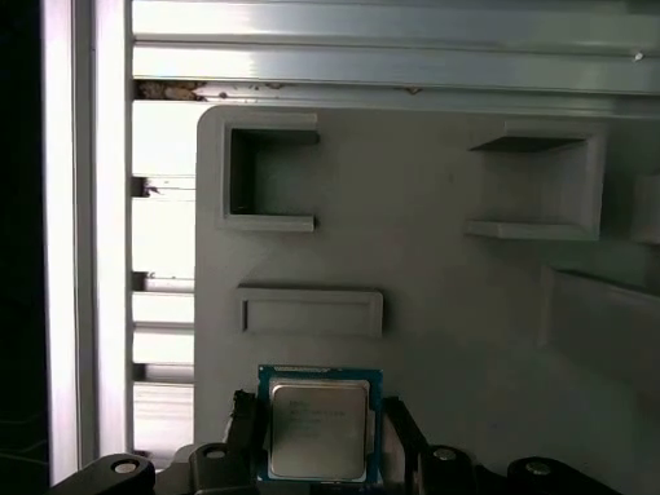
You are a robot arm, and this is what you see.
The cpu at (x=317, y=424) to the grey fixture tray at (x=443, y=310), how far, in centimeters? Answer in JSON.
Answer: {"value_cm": 8.1}
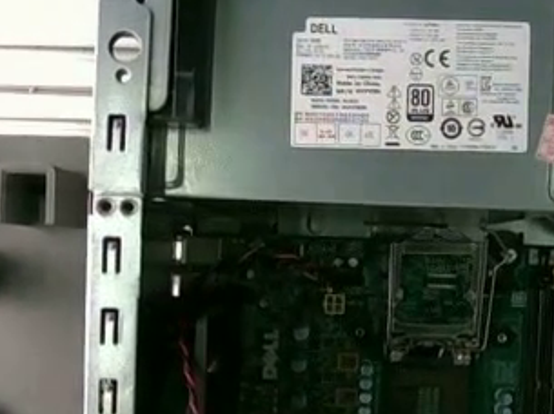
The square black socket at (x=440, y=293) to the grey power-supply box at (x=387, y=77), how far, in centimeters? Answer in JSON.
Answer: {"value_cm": 16.5}
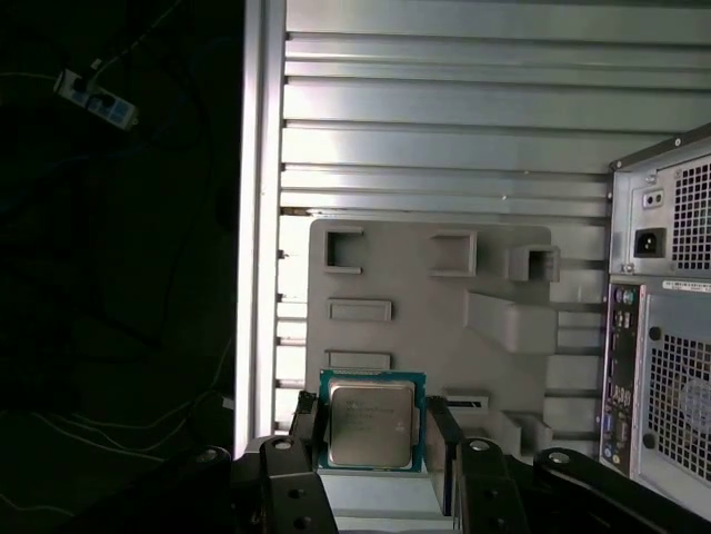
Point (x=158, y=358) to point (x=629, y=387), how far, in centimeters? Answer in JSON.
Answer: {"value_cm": 120.8}
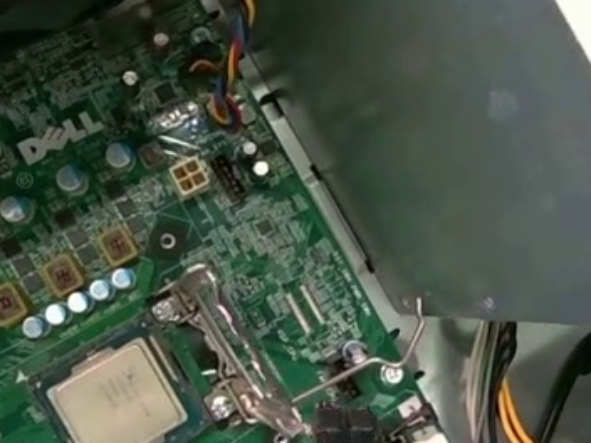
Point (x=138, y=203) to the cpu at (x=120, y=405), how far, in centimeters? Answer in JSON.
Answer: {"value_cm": 6.4}
